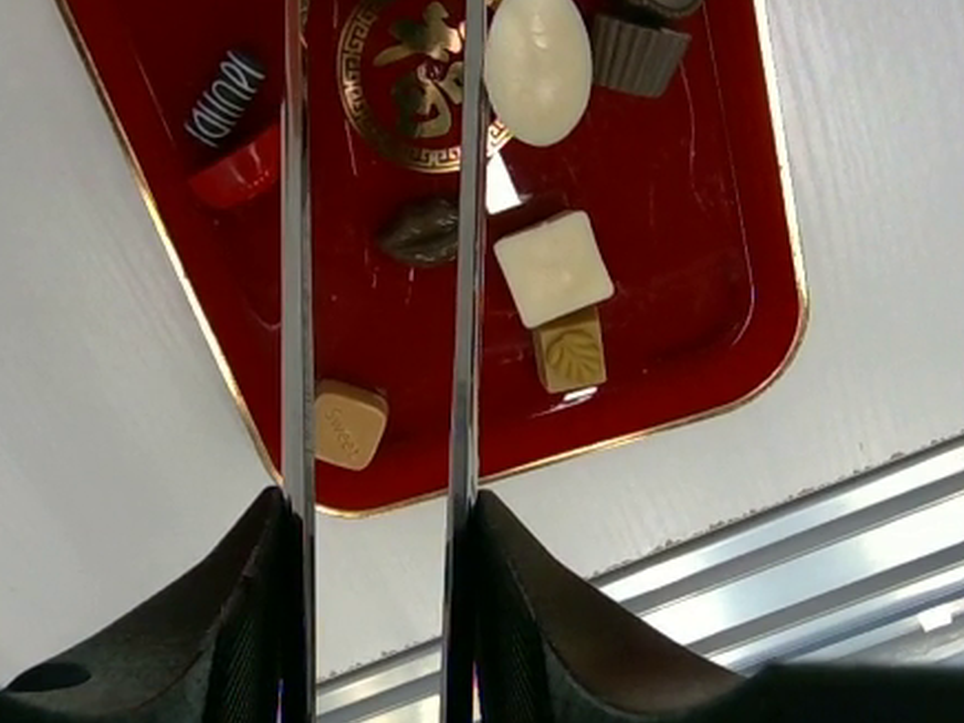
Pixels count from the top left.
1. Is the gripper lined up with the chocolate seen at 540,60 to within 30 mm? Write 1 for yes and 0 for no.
0
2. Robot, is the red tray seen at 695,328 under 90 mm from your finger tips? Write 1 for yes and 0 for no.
0
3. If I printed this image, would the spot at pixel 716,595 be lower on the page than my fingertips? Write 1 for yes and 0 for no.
1.
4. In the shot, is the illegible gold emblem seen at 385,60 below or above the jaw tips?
Above.
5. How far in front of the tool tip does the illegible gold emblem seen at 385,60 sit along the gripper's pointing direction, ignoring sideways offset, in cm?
About 14.2 cm.
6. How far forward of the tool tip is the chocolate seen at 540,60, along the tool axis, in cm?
About 12.8 cm.
